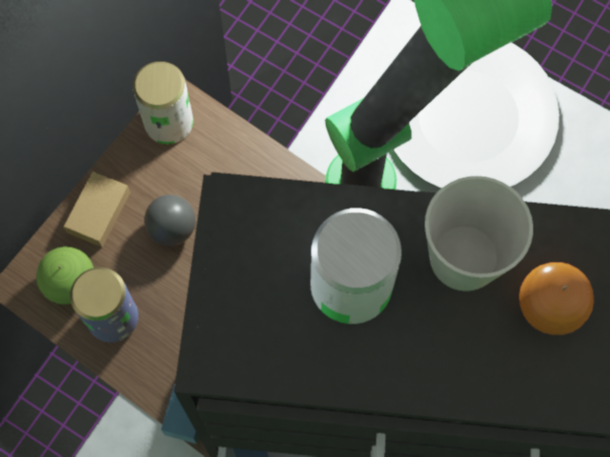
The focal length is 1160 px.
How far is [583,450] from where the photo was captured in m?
1.041

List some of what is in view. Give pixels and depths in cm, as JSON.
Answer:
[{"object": "can", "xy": [163, 102], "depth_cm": 145.3}, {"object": "box", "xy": [97, 208], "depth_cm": 150.8}]

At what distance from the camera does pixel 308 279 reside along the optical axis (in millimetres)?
1062

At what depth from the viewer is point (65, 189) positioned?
6.168 feet

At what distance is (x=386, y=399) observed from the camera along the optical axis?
1026mm

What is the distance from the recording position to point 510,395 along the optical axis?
1.028 meters

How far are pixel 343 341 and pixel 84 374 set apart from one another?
130.3 cm

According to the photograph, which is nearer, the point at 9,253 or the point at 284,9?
the point at 9,253

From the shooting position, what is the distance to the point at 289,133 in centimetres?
241.2

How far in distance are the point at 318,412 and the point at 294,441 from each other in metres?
0.135

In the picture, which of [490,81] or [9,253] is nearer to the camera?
[490,81]

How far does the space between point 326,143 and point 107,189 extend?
0.300m

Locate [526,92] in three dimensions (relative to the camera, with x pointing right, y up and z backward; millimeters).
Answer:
(303, 186, -1585)

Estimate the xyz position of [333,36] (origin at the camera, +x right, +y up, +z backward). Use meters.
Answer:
(0.060, 0.412, -2.484)

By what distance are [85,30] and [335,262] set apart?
0.815 meters

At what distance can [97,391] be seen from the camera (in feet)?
7.339

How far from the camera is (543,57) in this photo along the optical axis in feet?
8.104

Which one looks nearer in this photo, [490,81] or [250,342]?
[250,342]
